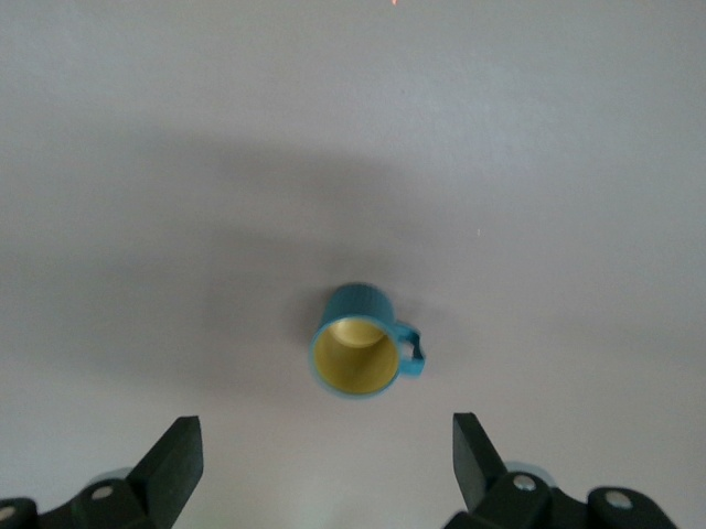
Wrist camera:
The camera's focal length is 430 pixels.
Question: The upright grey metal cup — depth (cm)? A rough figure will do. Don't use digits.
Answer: not in frame

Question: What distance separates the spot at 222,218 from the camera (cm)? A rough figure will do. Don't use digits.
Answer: forty-four centimetres

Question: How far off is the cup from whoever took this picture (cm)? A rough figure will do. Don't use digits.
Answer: forty-five centimetres

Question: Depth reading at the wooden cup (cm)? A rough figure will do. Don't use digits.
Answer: wooden cup not visible

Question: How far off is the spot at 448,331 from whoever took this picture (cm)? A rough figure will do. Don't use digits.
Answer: forty-six centimetres

